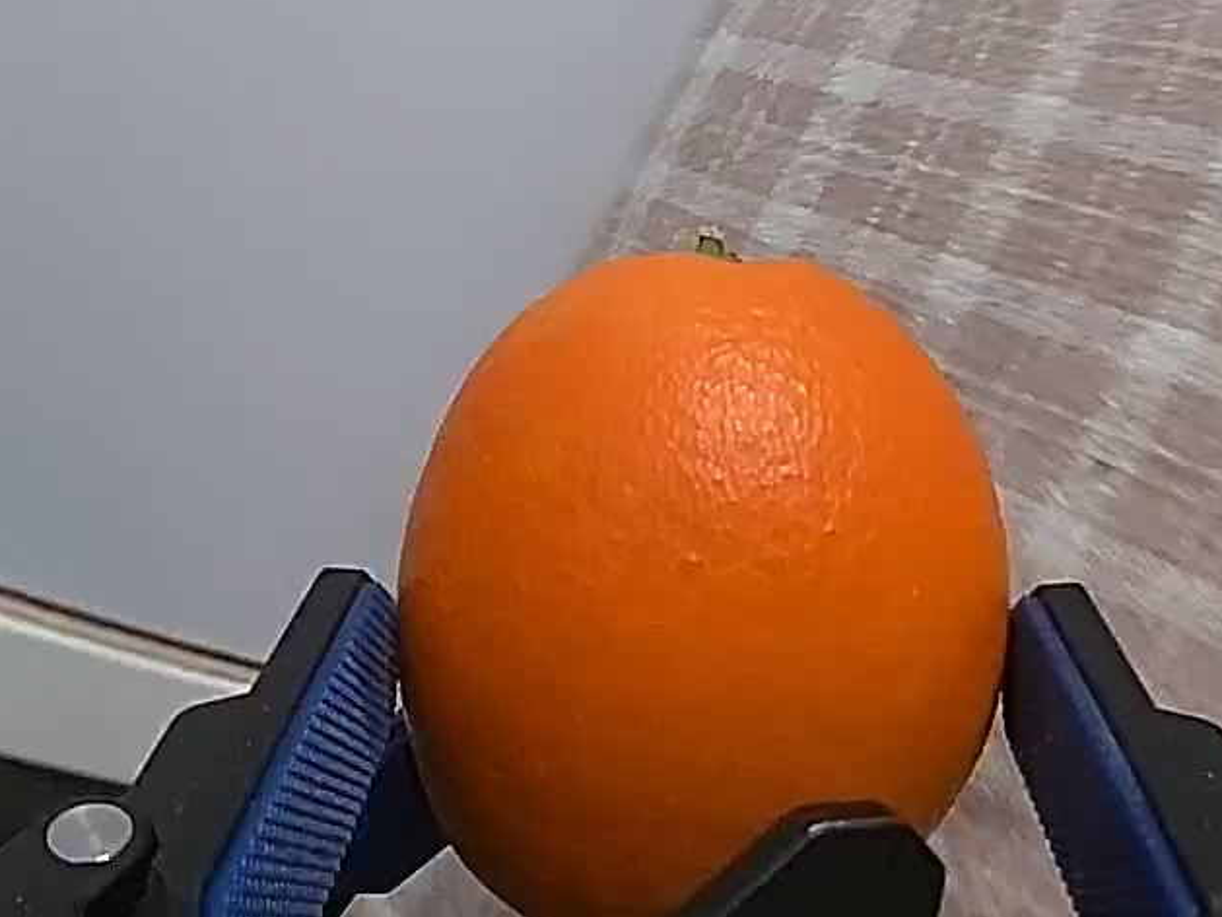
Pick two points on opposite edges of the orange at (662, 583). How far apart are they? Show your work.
Actual size ≈ 6.0 cm
Opposite edges: (404, 683), (983, 461)
Apparent size = √((983 − 404)² + (683 − 461)²) = 620 px
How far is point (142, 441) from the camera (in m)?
0.274
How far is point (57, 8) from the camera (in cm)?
23.2
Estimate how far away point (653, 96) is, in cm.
34.1
